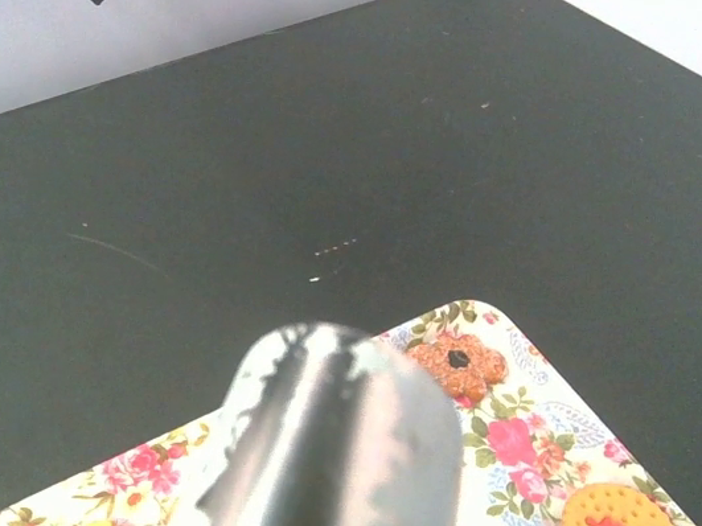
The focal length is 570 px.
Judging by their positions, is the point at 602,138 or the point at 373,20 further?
the point at 373,20

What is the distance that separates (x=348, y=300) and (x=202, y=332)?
0.088m

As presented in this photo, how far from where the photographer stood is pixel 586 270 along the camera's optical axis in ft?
1.224

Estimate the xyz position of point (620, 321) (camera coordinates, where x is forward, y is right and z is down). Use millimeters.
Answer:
(350, 155, 34)

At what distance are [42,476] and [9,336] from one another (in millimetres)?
92

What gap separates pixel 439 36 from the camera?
55.1 centimetres

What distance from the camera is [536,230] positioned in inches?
15.48

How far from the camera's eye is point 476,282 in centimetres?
36.1

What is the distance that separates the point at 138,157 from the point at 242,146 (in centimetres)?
8.0

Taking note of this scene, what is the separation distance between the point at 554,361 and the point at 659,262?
0.111 m

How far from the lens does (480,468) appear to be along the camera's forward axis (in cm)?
28.5

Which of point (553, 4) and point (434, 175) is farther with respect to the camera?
point (553, 4)

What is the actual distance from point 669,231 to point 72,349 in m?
0.384

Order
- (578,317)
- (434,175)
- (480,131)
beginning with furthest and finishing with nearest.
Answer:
(480,131), (434,175), (578,317)

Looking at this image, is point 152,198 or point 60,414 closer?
point 60,414

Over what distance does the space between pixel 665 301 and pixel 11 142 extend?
0.475 m

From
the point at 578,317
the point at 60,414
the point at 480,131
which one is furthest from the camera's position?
the point at 480,131

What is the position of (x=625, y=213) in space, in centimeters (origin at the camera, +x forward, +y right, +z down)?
(40.8, 18.4, -3.4)

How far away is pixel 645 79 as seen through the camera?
516 millimetres

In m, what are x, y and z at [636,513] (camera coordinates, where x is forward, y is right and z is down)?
(0.263, 0.123, 0.109)

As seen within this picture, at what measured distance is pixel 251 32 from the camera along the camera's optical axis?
59.5 cm

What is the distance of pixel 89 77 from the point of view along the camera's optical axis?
52.5cm

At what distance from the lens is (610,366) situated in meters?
0.330
